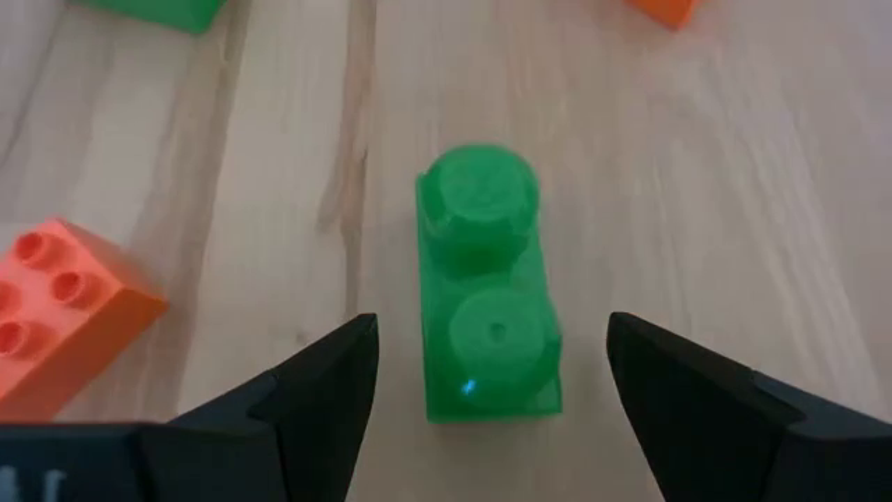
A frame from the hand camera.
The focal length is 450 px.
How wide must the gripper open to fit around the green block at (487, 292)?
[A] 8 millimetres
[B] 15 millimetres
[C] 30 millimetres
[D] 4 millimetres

[C] 30 millimetres

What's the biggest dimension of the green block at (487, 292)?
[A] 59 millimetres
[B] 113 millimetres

[A] 59 millimetres

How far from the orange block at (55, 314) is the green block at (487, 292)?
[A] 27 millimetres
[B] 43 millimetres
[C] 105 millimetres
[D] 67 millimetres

[C] 105 millimetres

